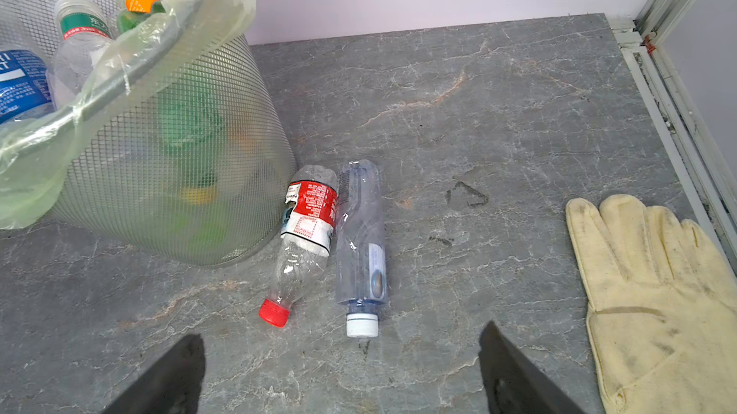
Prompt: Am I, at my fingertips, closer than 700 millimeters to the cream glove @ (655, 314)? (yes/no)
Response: Yes.

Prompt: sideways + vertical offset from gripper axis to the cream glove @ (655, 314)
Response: 294 millimeters right / 163 millimeters down.

